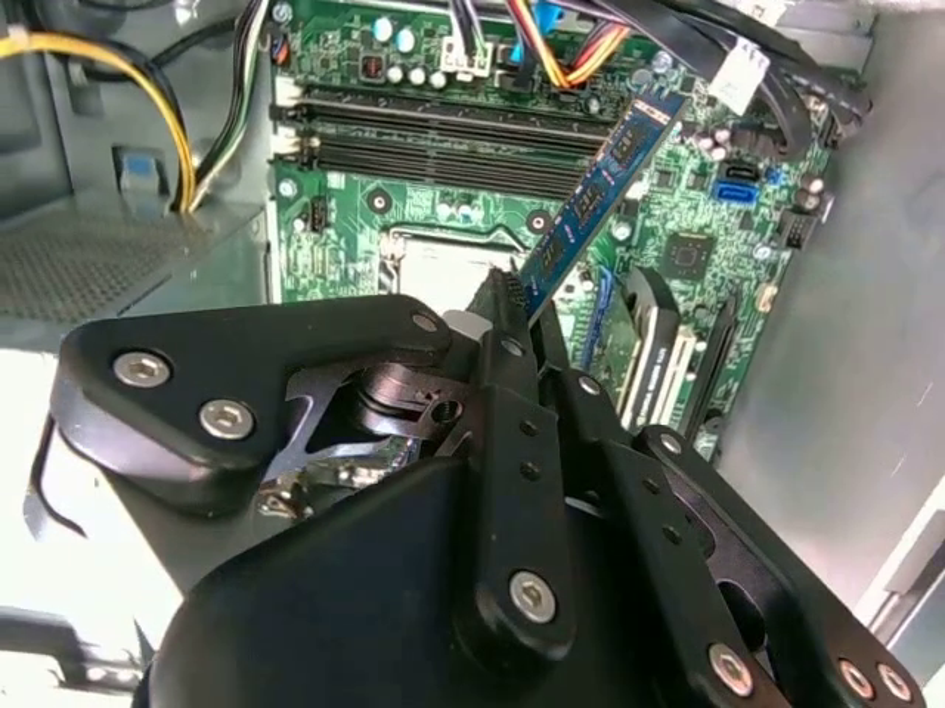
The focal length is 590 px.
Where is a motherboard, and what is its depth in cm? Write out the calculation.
Pixel: (428, 161)
Opposite edges: (275, 100), (778, 284)
Size in the image = sqrt((778 - 275)^2 + (284 - 100)^2) = 536 px
True size ≈ 24.2 cm
Depth = focal length * true size / size in the image = 590 * 24.2 / 536 = 26.6 cm
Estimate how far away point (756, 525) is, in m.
0.10
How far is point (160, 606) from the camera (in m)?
0.07
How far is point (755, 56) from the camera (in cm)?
17.6
